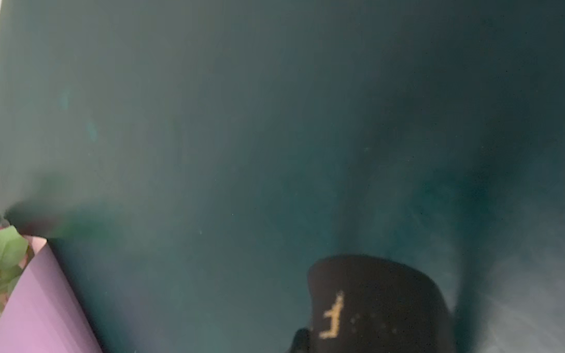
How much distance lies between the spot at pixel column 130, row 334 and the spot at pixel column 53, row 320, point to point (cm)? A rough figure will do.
8
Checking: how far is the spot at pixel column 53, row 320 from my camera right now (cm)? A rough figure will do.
33
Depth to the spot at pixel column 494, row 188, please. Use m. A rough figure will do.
0.11
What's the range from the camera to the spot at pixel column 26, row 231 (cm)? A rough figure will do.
42
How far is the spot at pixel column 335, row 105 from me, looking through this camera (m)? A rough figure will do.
0.14
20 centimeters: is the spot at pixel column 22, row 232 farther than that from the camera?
Yes.
